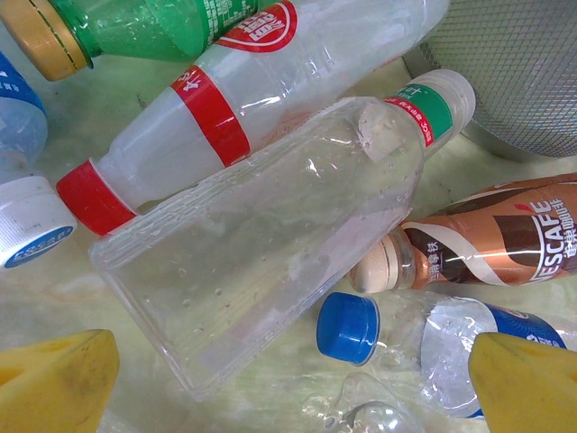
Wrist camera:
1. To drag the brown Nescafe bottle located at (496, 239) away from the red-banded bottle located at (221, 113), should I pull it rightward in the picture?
yes
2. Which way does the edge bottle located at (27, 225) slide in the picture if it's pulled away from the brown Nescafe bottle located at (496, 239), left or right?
left
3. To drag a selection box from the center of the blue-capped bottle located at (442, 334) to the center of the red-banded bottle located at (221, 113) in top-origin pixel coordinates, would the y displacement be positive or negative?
negative
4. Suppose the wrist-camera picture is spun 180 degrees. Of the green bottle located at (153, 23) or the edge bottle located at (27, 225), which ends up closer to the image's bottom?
the green bottle
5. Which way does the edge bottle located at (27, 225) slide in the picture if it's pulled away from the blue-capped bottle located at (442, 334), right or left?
left
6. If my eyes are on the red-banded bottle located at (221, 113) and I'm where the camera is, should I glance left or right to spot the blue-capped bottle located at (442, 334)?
right
